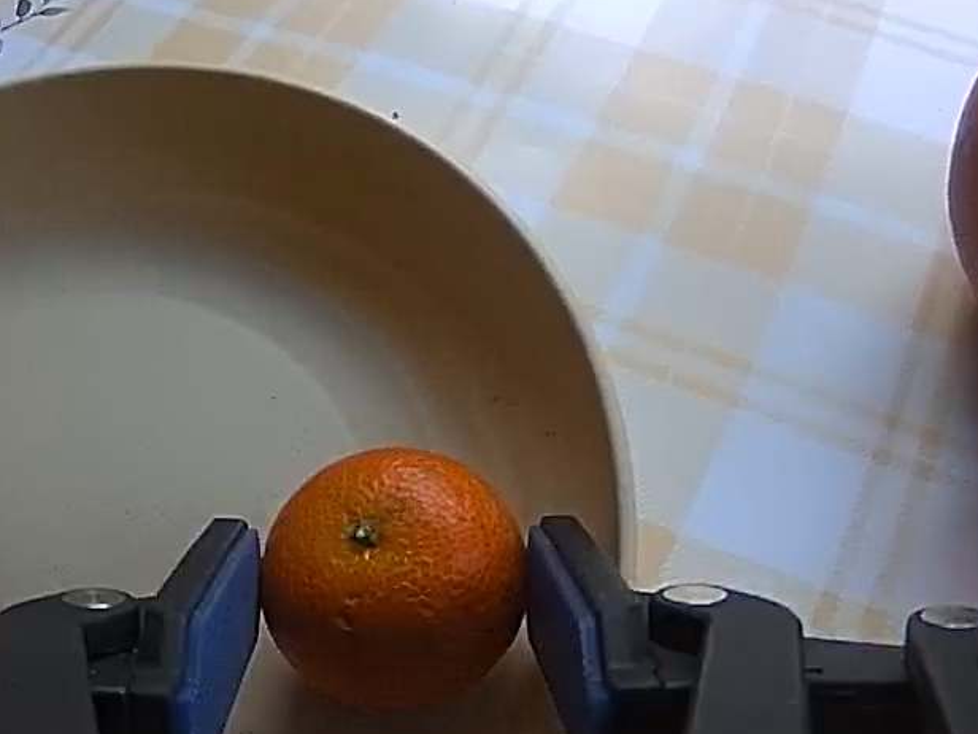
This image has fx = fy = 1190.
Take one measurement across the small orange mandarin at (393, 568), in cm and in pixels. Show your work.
True size ≈ 3.3 cm
Endpoints: (387, 713), (399, 446)
Size in pixels = √((399 - 387)² + (713 - 446)²) = 267 px
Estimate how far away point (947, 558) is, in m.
0.177
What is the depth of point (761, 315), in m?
0.210
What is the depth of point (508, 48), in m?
0.261
